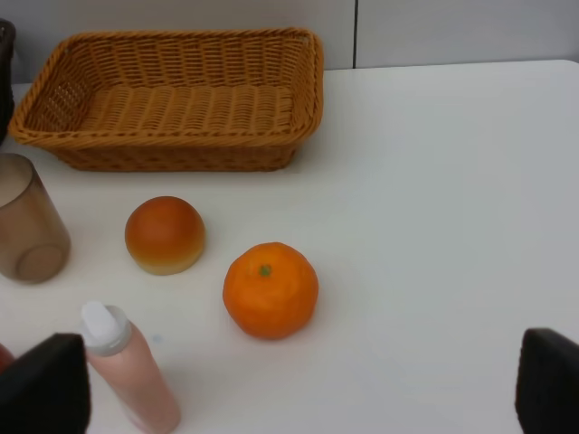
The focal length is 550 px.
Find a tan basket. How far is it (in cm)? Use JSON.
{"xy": [173, 90], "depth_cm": 65.2}
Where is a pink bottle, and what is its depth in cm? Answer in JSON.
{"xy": [131, 374], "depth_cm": 32.5}
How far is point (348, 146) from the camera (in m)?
0.584
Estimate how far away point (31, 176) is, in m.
0.437
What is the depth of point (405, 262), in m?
0.478
